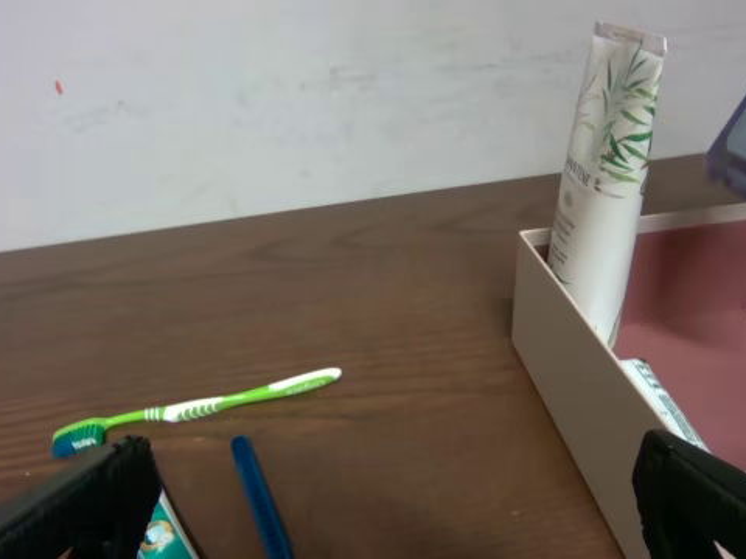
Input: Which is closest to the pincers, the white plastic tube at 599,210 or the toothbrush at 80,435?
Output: white plastic tube
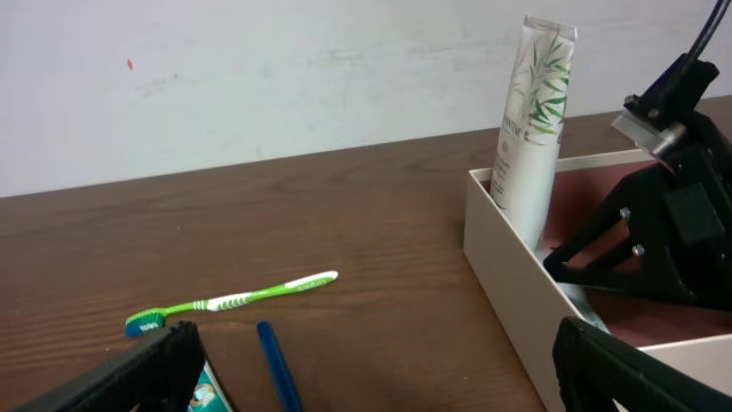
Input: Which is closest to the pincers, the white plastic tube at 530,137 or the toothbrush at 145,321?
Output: white plastic tube
